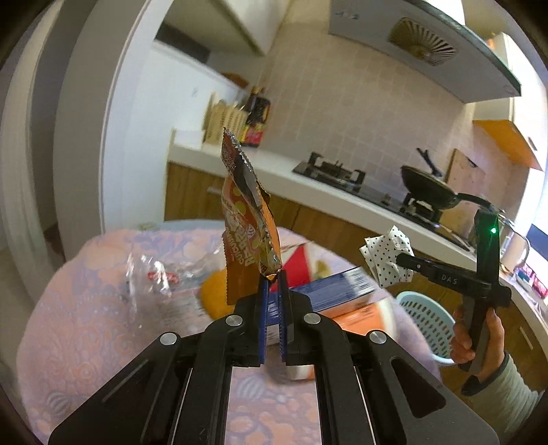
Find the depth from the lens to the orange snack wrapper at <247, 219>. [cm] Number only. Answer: 11.3
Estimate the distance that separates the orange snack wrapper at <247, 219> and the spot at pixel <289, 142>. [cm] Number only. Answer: 98.9
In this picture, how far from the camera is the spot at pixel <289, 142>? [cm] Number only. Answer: 100.3
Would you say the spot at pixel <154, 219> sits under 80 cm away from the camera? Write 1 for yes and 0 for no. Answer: 1
